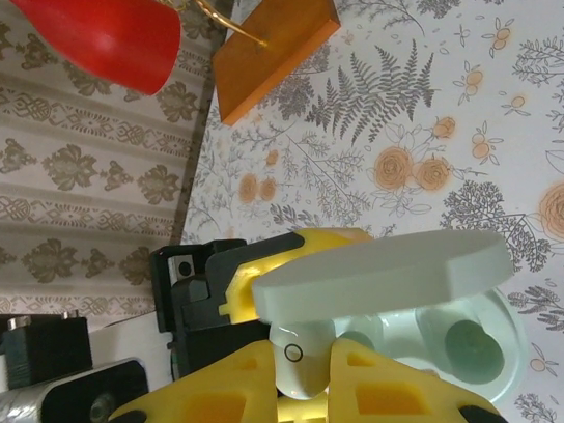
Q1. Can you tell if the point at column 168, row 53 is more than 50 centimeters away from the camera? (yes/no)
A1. no

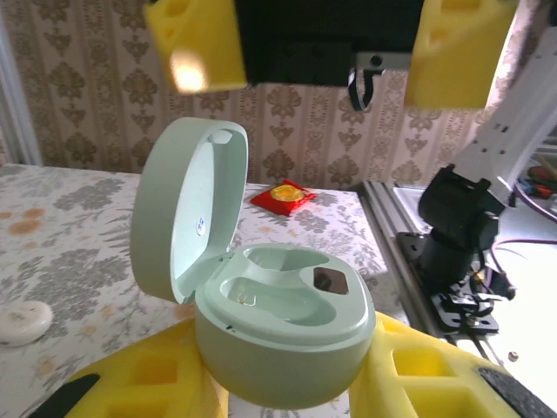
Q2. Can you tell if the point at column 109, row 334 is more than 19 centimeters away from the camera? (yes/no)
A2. yes

